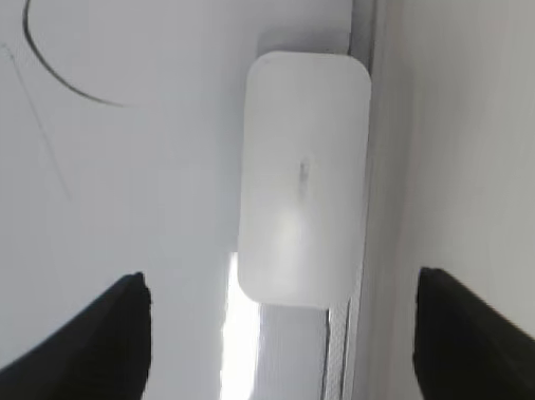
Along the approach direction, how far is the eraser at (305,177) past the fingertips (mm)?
153 millimeters.

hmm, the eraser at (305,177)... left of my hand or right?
Right.

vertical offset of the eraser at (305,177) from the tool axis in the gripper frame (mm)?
Down by 29 millimeters.

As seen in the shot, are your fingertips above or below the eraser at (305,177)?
Below.

